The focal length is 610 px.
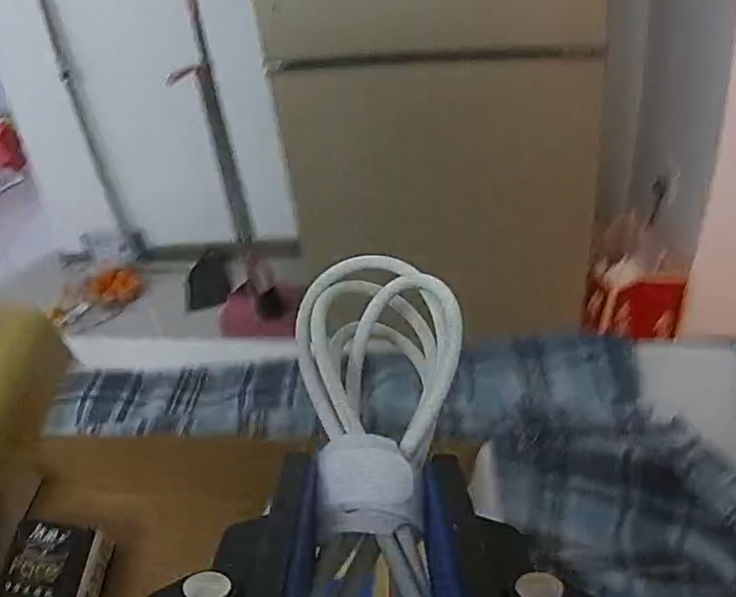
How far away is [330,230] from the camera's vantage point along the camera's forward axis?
1.09 metres

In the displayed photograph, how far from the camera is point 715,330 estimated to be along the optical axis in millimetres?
1252

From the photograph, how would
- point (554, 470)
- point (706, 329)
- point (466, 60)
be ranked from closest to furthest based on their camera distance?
point (554, 470) < point (466, 60) < point (706, 329)

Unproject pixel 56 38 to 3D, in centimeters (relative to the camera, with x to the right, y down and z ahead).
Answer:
(-82.2, -69.6, 136.7)

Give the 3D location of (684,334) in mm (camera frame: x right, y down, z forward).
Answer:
(720, 79, 1260)

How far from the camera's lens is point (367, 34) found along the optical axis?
2.803 feet

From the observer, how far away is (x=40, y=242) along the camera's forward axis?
202.6 cm

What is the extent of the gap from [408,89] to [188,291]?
1006 mm

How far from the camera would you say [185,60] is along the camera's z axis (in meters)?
1.41

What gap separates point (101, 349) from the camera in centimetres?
38.6

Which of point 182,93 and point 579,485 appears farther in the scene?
point 182,93

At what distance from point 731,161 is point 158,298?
1478 millimetres

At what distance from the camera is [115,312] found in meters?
1.64

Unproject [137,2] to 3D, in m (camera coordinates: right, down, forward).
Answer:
(-0.566, -0.738, 1.315)

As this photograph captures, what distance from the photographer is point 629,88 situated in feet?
4.45

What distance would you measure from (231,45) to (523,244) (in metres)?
0.86

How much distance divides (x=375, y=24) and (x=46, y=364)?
835 mm

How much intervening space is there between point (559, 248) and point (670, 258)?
0.34 m

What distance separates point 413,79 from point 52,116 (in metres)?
1.18

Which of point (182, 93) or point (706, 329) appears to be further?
point (182, 93)

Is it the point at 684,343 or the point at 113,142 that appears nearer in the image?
the point at 684,343

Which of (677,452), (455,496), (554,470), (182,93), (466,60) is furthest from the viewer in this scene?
(182,93)

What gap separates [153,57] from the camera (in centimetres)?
141.2
